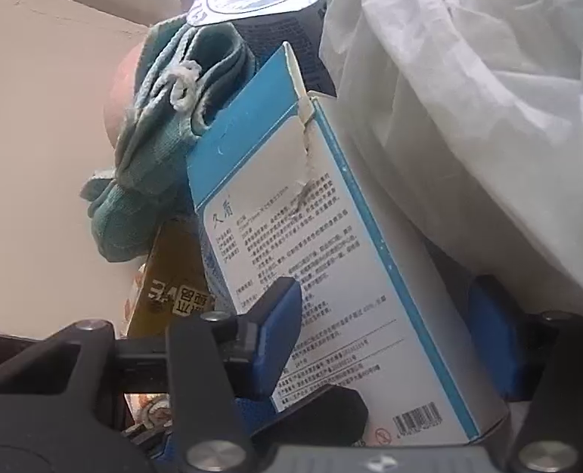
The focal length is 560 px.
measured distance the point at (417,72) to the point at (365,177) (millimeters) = 72
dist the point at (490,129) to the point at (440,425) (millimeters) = 89
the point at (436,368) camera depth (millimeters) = 142
